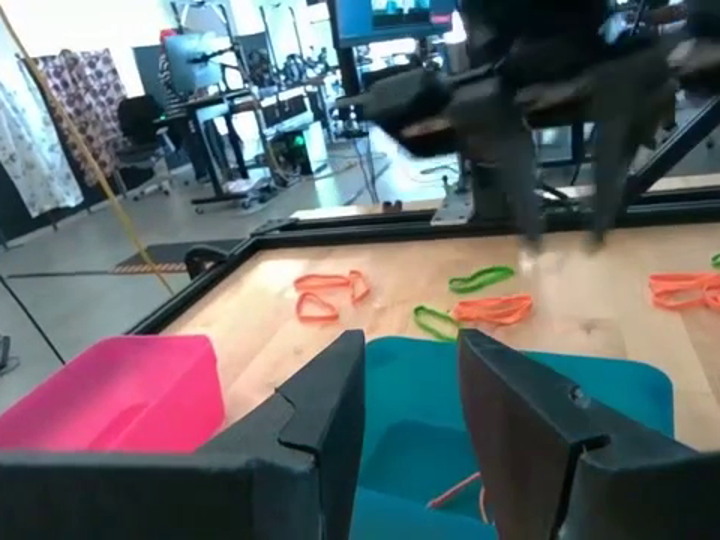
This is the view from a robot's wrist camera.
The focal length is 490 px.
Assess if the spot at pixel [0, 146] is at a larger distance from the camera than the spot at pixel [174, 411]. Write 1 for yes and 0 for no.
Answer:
1
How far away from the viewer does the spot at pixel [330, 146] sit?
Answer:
It's 512.8 cm away.
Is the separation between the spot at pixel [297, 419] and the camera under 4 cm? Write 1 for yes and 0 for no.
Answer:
0
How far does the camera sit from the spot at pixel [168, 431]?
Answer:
Somewhere near 33.7 cm.
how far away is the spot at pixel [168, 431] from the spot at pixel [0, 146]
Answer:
They're about 546.2 cm apart.
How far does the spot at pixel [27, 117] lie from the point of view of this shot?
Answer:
Close to 468.2 cm.
